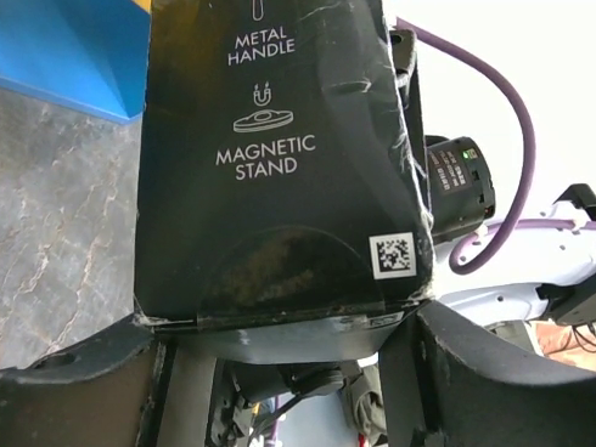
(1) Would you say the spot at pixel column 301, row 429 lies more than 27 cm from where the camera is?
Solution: yes
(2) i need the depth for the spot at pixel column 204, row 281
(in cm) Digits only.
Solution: 8.9
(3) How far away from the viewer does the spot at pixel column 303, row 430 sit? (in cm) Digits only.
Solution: 68.7
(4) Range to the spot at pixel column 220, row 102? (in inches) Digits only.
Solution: 3.9
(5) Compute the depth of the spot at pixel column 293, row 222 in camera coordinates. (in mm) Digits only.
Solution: 90
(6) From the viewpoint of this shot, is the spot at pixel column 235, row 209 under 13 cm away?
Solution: yes
